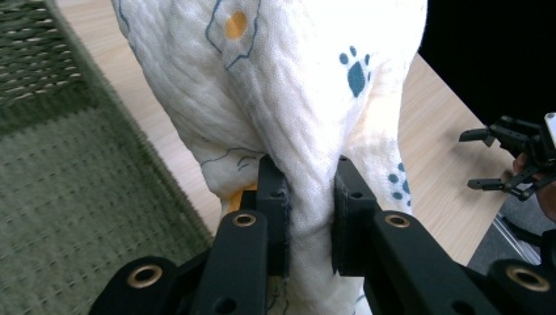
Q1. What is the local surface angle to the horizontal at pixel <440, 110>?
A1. 0°

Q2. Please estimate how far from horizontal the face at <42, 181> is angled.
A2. 1°

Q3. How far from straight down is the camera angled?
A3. 31°

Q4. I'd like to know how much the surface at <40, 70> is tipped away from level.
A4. 88°

